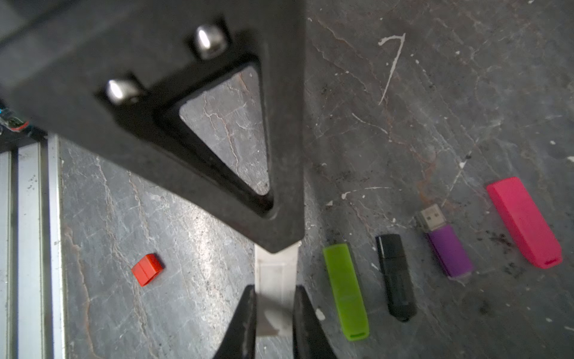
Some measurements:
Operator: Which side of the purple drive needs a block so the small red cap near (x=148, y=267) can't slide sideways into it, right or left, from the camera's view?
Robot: left
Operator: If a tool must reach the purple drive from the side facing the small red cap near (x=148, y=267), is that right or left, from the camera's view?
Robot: left
